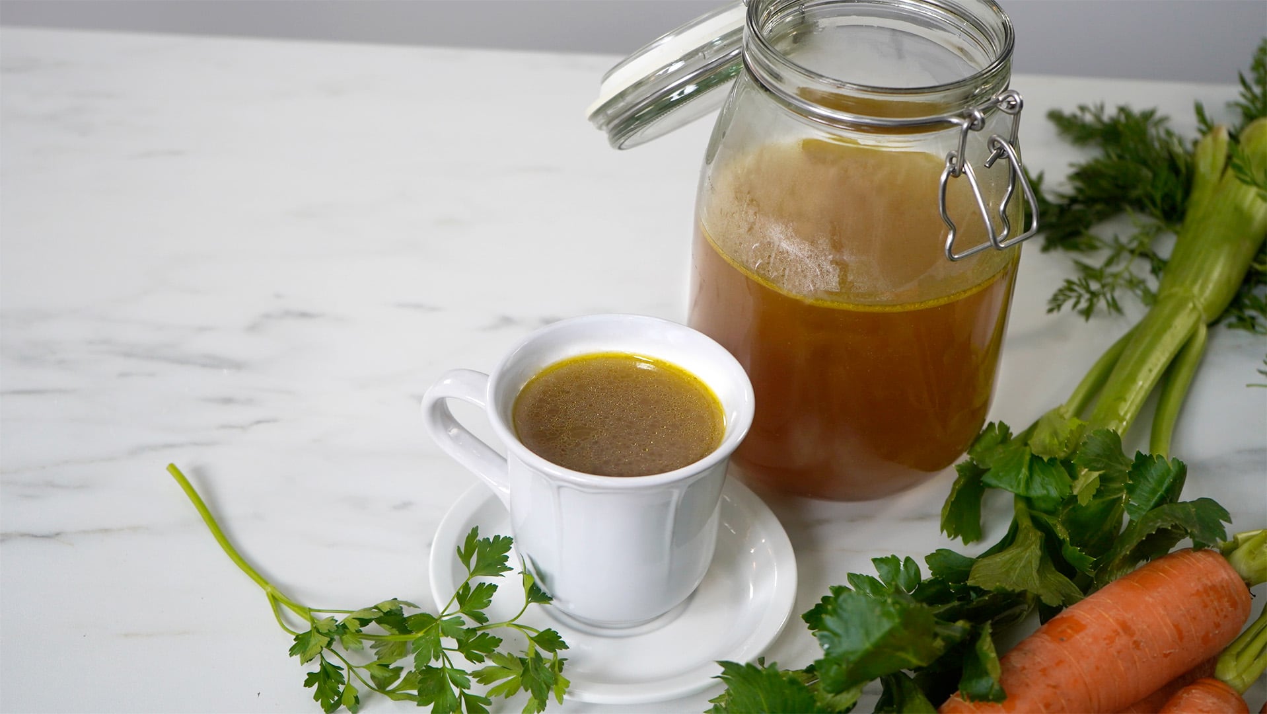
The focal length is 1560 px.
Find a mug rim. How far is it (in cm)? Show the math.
Location: (622, 480)
Edge pixels: (485, 406), (752, 414)
Apparent size = √((752 − 485)² + (414 − 406)²) = 267 px
True size ≈ 9.1 cm
Distance from the camera = focal length × true size / apparent size = 1560 × 9.1 / 267 = 53.2 cm
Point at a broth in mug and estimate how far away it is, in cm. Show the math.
Location: (618, 416)
Edge pixels: (512, 408), (723, 421)
Apparent size = √((723 − 512)² + (421 − 408)²) = 211 px
True size ≈ 7.7 cm
Distance from the camera = focal length × true size / apparent size = 1560 × 7.7 / 211 = 56.9 cm
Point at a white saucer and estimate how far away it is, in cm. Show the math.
Location: (684, 638)
Edge pixels: (431, 590), (788, 613)
Apparent size = √((788 − 431)² + (613 − 590)²) = 358 px
True size ≈ 13.6 cm
Distance from the camera = focal length × true size / apparent size = 1560 × 13.6 / 358 = 59.3 cm
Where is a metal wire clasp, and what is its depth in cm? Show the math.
Location: (995, 155)
Edge pixels: (985, 248), (995, 95)
Apparent size = √((995 − 985)² + (248 − 95)²) = 153 px
True size ≈ 5.5 cm
Distance from the camera = focal length × true size / apparent size = 1560 × 5.5 / 153 = 56.1 cm
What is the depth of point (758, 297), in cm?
59.6
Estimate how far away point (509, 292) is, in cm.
77.9
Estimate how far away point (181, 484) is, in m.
0.643
